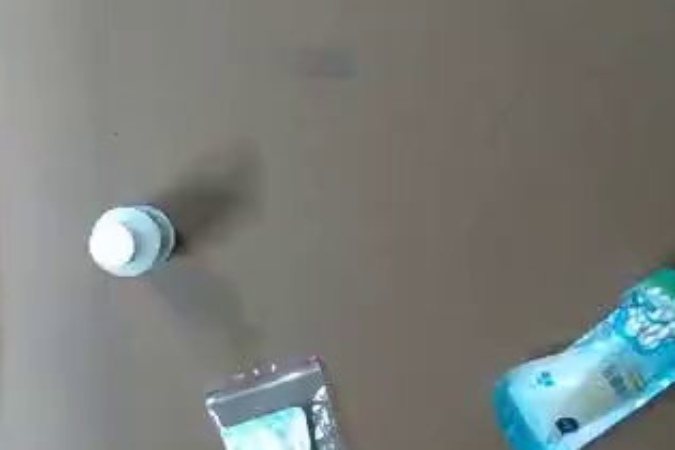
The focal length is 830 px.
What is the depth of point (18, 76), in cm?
60.2
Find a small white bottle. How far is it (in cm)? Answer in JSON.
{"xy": [129, 241], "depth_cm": 52.3}
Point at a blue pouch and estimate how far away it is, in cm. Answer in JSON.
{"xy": [611, 369], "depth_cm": 59.9}
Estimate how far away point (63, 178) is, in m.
0.608
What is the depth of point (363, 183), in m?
0.599
